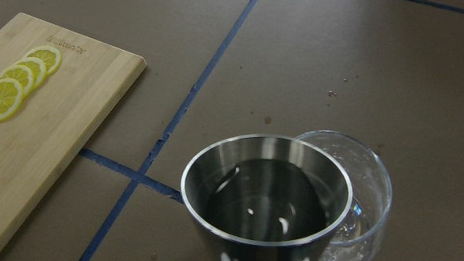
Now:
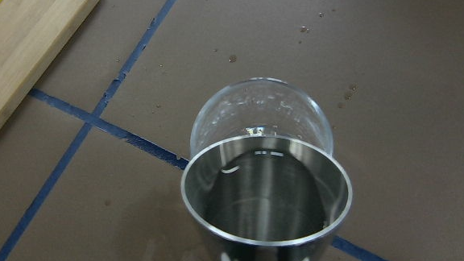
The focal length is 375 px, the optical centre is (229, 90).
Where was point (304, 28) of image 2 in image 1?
[331, 92]
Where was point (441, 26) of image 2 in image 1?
[457, 90]
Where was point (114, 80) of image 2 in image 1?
[159, 140]
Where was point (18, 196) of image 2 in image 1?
[68, 251]
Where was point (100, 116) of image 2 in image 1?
[145, 174]
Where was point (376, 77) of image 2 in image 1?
[402, 137]
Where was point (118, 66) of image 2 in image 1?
[161, 127]
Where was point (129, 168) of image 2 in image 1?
[173, 224]
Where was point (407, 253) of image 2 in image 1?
out of view
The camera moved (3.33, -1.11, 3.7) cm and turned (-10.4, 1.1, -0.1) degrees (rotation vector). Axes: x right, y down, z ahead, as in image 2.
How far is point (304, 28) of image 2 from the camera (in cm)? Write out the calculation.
Match in image 1: (331, 92)
Lens distortion: small
Corrected for the turn = (331, 92) rotated by (10.4, -1.1, 0.1) degrees = (325, 24)
Disparity in x = 325 - 304 = 21 px
Pixels from centre = 325 - 229 = 96 px
Depth = (focal length * move right - pixels from centre * move ahead) / disparity = (375 * 3.33 - 96 * 3.7) / 21 = (1248.75 - 355.2) / 21 = 893.55 / 21 = 42.5 cm
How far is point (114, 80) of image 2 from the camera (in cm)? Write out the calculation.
Match in image 1: (159, 140)
Lens distortion: small
Corrected for the turn = (159, 140) rotated by (10.4, -1.1, 0.1) degrees = (152, 72)
Disparity in x = 152 - 114 = 38 px
Pixels from centre = 152 - 229 = -77 px
Depth = (focal length * move right - pixels from centre * move ahead) / disparity = (375 * 3.33 - (-77) * 3.7) / 38 = (1248.75 - (-284.9)) / 38 = 1533.65 / 38 = 40.4 cm
